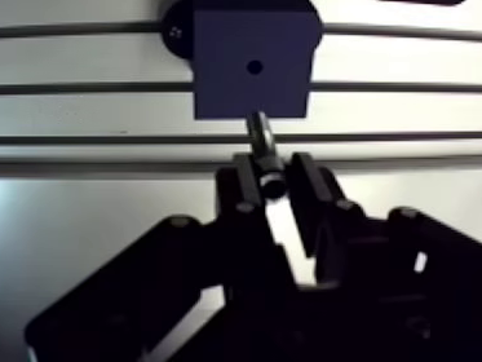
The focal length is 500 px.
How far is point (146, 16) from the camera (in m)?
0.356
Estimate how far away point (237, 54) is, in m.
0.296
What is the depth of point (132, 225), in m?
0.451
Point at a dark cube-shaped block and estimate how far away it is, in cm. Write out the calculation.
Position in the image: (259, 26)
Edges: (194, 49), (314, 49)
Span in the image = 314 - 194 = 120 px
Physical span ~ 7.4 cm
Depth = focal length * physical span / span in the image = 500 * 7.4 / 120 = 30.8 cm
